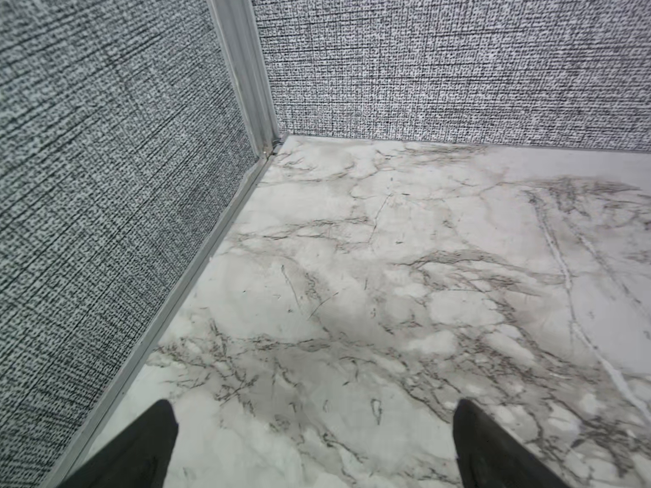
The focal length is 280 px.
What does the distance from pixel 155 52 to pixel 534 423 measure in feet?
1.523

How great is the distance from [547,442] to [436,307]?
10.8 cm

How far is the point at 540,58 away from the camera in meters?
0.359

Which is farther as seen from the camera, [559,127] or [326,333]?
[559,127]

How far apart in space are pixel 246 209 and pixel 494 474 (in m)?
0.347

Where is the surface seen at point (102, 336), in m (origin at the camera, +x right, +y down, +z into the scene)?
(-0.235, 0.091, 0.283)

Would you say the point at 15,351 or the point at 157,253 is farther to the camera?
the point at 157,253

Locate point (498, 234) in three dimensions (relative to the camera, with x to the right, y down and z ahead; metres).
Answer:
(0.178, -0.008, 0.303)

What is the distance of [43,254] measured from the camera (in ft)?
0.742

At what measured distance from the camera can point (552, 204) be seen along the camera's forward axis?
32.2 centimetres

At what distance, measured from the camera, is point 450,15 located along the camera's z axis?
352 mm

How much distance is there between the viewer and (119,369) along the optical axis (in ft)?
0.998

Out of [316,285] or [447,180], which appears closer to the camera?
[316,285]

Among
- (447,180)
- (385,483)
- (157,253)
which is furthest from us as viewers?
(447,180)

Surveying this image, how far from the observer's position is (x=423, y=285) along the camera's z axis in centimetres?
27.5

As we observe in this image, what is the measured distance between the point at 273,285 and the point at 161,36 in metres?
0.285

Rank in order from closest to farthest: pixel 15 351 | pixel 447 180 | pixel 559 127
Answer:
pixel 15 351 → pixel 447 180 → pixel 559 127

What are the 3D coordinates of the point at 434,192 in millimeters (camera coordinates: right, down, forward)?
(131, -57, 352)

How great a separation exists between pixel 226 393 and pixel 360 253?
0.179 meters

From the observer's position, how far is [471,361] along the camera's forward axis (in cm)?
22.9

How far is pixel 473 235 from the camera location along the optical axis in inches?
12.03

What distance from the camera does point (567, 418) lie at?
20.0 centimetres

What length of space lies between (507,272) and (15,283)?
421mm
